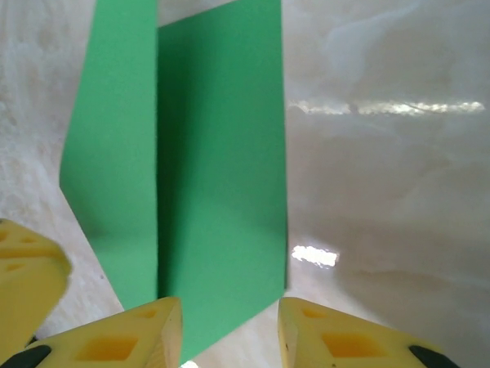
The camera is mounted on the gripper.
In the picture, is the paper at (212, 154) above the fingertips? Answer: yes
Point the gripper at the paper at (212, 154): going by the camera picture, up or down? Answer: up
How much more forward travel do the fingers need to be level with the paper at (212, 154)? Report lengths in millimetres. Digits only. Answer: 47
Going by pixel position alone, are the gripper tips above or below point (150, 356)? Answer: above
